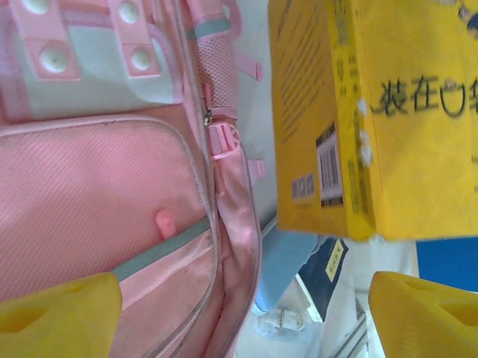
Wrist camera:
Operator: How far does the bag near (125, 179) sit to either side of the jaws?
Robot: Something like 0.078 m left.
Operator: Quick check: fingertips to the bag, along the approach axis, how far?
Robot: I'd say 0.104 m.
